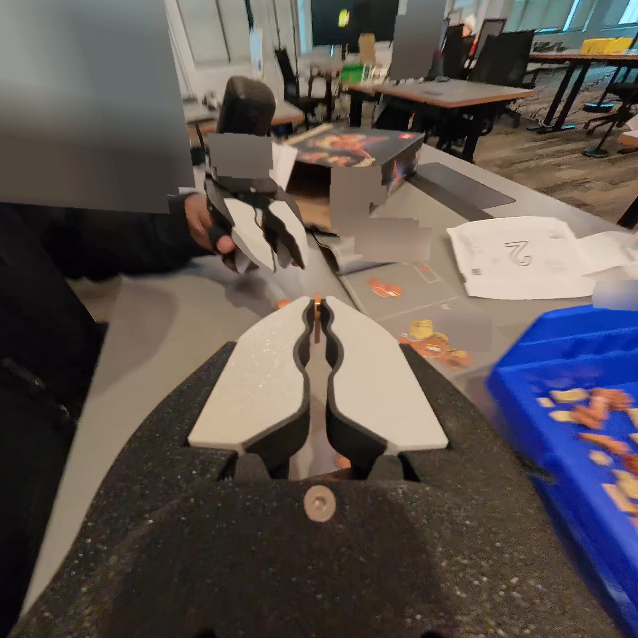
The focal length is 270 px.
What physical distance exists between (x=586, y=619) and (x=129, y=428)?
29.9 centimetres

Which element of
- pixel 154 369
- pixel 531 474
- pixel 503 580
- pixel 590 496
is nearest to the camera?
pixel 503 580

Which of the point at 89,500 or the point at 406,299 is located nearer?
the point at 89,500

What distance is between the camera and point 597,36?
14.628 feet

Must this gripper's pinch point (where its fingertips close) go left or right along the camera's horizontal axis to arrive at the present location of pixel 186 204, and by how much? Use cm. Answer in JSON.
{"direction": "left", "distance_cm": 16.2}

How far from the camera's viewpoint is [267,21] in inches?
172.95

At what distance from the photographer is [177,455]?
0.199 feet

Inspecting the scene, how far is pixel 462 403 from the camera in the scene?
0.244ft

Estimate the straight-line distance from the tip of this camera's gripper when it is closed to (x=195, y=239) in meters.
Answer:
0.276

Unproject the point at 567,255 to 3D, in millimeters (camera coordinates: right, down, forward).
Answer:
(335, -86, 361)

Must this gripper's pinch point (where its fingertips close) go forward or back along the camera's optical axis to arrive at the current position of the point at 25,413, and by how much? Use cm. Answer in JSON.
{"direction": "forward", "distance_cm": 6.5}

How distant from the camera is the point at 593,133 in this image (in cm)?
343.5

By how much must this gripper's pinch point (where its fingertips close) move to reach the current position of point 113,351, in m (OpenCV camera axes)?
(-0.235, 0.047, 0.162)

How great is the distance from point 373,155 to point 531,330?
0.449 meters

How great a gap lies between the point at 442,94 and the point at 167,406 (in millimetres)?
2932

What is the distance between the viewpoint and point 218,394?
7.5 cm

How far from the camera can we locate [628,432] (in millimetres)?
210

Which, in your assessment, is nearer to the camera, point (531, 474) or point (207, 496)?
point (207, 496)

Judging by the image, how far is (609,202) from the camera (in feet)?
7.145

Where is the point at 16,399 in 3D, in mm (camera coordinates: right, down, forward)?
(-232, 62, 206)

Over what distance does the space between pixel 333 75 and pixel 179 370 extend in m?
4.674

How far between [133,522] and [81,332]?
0.338 m

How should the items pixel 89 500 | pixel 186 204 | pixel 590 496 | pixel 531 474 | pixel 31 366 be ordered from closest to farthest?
pixel 590 496, pixel 531 474, pixel 89 500, pixel 31 366, pixel 186 204

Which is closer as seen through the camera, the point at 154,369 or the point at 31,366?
the point at 31,366

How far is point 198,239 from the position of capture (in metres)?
0.339

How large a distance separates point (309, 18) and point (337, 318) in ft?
22.812

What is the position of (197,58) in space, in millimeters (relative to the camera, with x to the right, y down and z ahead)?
(-2220, -4752, 4892)
